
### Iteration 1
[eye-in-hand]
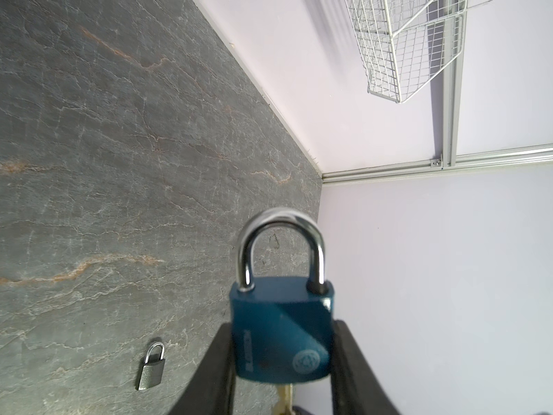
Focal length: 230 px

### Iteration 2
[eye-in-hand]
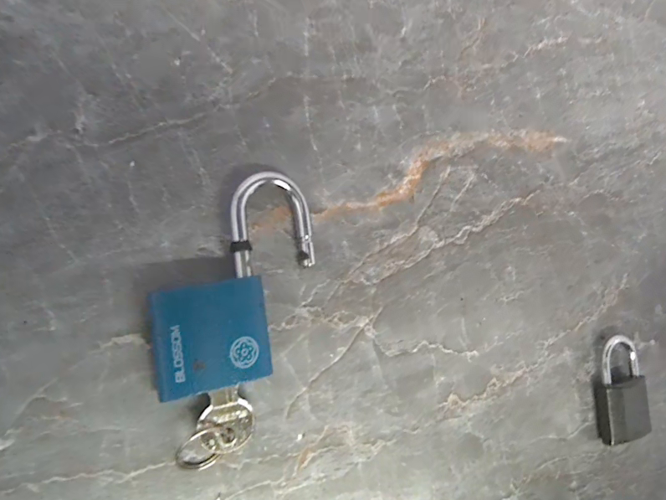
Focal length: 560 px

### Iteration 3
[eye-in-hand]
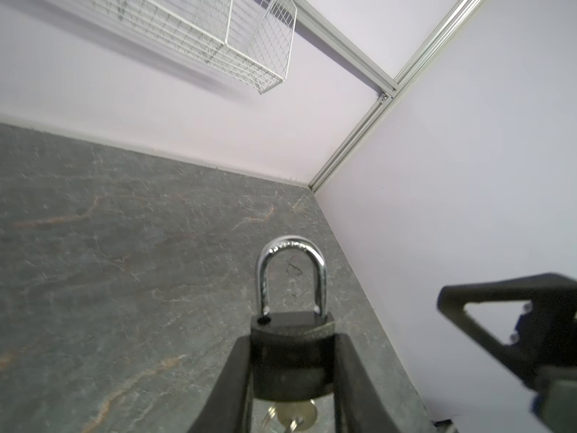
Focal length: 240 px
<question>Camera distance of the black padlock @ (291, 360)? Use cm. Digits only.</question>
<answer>8.6</answer>
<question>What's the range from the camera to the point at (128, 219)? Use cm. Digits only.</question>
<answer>42.7</answer>
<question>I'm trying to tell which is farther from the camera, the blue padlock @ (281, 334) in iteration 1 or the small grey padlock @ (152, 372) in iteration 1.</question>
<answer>small grey padlock</answer>
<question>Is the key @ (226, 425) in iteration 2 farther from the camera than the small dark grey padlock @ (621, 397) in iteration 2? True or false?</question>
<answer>false</answer>
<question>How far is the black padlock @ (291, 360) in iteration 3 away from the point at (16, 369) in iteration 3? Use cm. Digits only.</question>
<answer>35.4</answer>
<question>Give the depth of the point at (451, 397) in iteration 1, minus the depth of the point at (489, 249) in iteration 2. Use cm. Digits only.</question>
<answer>27.9</answer>
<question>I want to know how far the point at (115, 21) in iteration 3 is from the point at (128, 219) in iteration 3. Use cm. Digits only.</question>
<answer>30.6</answer>
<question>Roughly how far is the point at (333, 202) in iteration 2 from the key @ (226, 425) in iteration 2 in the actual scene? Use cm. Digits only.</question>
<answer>8.9</answer>
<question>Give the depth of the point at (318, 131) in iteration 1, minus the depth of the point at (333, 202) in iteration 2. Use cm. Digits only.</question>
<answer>46.4</answer>
